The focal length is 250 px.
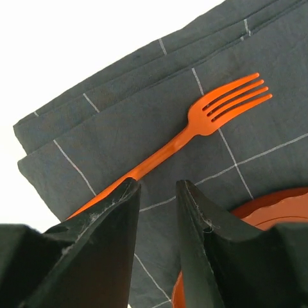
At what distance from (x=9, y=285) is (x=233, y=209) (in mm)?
170

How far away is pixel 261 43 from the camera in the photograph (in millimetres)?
135

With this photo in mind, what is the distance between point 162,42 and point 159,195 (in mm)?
98

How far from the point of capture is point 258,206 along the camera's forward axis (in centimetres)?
16.3

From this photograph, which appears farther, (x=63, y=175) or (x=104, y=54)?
(x=63, y=175)

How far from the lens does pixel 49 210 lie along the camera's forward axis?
19.5 cm

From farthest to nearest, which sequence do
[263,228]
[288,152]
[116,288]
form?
[263,228], [288,152], [116,288]

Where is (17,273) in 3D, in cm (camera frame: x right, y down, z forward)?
(-1.6, 1.4, 3.0)

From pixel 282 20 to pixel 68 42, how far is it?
12.1cm

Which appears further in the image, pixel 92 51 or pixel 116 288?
pixel 92 51

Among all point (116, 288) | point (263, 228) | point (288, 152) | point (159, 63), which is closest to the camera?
point (116, 288)

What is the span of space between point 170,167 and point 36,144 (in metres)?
0.091

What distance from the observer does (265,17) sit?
0.429 feet

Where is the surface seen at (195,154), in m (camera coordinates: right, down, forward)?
(0.027, 0.000, 0.166)

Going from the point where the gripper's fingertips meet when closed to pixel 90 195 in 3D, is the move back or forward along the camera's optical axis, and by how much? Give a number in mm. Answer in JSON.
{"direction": "forward", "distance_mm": 33}

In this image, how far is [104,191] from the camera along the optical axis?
177 millimetres

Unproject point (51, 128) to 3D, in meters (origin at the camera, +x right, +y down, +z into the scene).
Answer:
(-0.066, -0.017, 0.163)

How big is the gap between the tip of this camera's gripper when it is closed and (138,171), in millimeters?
23

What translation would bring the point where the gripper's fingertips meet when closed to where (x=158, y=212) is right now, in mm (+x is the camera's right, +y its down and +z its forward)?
(2, 24, 31)

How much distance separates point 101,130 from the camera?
0.160 metres

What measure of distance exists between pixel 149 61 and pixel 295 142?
107 millimetres

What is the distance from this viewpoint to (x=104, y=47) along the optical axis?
0.496ft

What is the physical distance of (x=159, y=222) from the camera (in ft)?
0.600

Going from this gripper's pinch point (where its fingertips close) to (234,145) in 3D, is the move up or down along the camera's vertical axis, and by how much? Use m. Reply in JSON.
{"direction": "up", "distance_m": 0.023}

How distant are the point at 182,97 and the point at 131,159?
2.06 inches

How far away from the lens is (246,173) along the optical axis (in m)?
0.171
